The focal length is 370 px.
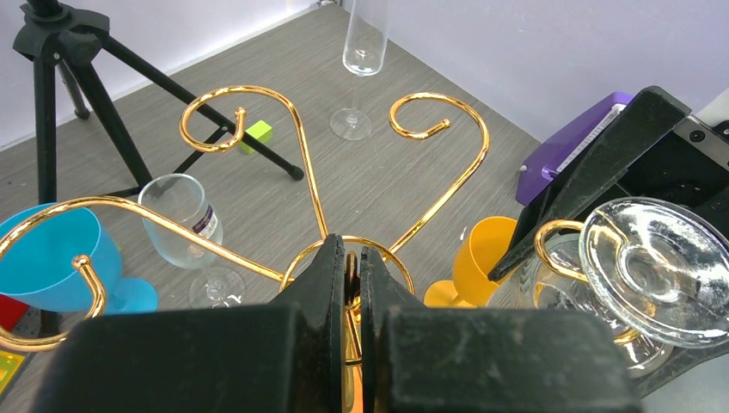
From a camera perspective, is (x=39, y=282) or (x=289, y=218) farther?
(x=289, y=218)

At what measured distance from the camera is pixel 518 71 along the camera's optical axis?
0.702 metres

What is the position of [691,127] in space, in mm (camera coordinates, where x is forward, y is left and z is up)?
(180, -160, 39)

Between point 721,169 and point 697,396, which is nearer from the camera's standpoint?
point 721,169

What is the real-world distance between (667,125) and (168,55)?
715 millimetres

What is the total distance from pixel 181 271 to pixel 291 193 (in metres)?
0.183

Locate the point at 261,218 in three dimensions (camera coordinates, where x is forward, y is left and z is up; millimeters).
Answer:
(527, 146, -15)

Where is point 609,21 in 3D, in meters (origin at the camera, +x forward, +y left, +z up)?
(0.568, -0.379, 0.287)

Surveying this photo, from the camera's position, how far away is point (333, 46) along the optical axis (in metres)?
0.759

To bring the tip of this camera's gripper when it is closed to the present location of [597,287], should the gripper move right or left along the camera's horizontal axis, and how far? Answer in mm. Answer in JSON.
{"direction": "right", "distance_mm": 84}

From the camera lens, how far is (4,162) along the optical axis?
1.674ft

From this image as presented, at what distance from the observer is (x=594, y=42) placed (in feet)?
1.959

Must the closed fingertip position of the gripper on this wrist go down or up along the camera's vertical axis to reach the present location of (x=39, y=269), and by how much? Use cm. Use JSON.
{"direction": "down", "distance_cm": 4.0}

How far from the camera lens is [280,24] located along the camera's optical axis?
769 mm

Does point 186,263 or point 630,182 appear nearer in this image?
point 630,182

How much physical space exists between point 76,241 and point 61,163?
249 millimetres

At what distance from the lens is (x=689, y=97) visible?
0.561 meters

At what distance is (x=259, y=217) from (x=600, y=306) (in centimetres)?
45.5

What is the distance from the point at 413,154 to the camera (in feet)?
2.088

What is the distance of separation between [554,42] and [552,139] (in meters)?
0.179

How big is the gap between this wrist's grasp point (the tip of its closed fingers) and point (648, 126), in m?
0.153

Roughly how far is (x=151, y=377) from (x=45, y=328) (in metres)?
0.492

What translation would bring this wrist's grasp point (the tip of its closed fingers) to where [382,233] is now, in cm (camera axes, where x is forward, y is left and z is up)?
(39.6, -2.9, -2.0)

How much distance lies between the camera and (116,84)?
601 millimetres

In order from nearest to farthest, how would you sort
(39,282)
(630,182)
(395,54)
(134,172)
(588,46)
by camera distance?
(630,182) → (39,282) → (134,172) → (588,46) → (395,54)

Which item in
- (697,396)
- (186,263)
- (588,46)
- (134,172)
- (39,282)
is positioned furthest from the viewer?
(588,46)

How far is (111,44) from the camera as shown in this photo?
314 millimetres
